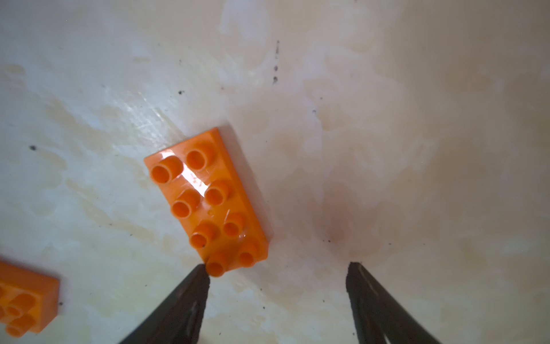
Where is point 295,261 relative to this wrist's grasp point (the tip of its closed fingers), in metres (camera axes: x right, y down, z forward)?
(0.010, 0.000, 0.015)

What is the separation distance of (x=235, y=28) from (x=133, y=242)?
11.4 cm

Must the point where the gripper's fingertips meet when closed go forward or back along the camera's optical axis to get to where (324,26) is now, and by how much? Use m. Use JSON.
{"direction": "back", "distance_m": 0.019}

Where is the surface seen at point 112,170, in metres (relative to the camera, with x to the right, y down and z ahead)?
(-0.080, 0.002, 0.094)

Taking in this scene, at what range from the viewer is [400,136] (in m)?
0.090

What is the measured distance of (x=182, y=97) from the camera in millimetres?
84

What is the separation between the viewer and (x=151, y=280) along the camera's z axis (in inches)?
4.50

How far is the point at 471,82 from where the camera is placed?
0.271ft

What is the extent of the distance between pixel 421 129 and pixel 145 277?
6.50 inches

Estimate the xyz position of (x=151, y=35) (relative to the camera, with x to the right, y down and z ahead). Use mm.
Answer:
(-50, -49, 77)

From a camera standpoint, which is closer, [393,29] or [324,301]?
[393,29]

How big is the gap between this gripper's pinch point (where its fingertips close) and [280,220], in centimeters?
2.5

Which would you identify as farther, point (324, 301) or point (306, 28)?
point (324, 301)

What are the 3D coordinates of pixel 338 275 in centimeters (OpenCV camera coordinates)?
(3.7, 6.0, 11.4)

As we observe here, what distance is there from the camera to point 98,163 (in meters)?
0.093

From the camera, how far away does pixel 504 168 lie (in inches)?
3.73

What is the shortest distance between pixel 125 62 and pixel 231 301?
13.0 cm

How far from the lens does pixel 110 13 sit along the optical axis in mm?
74

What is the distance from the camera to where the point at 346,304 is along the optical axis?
0.121 m

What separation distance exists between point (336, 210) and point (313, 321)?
7.7 cm

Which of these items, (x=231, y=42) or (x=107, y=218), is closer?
(x=231, y=42)

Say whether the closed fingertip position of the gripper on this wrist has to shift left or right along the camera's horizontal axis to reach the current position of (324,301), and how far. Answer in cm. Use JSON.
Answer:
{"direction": "right", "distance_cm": 3.0}

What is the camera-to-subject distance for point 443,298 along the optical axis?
120 mm

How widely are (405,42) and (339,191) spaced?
0.065 metres

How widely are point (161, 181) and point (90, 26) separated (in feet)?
0.205
